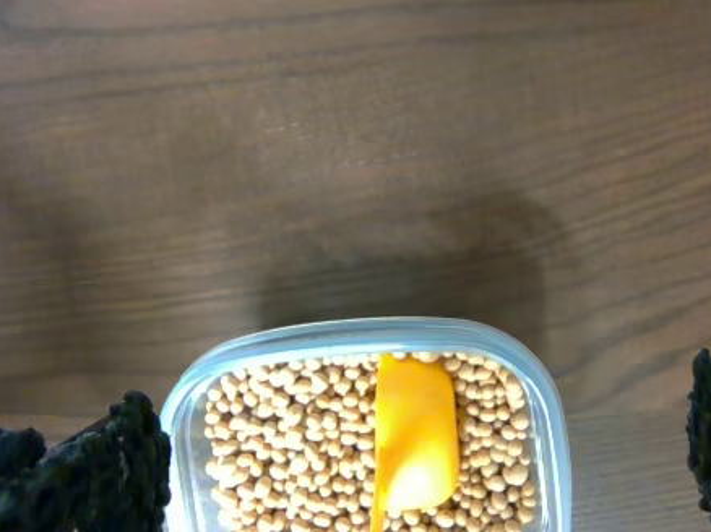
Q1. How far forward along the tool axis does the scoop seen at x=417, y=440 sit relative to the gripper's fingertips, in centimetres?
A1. 8.2cm

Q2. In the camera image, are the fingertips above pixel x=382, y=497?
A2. yep

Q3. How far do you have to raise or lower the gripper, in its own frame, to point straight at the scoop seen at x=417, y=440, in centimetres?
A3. down 8.7cm

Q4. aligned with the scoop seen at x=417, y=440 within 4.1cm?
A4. nope

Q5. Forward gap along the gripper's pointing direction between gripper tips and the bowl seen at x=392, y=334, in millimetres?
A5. 101mm

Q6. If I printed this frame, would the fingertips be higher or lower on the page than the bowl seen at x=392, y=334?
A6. lower

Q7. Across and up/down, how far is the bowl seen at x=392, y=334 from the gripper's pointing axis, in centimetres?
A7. left 0.7cm / down 5.0cm

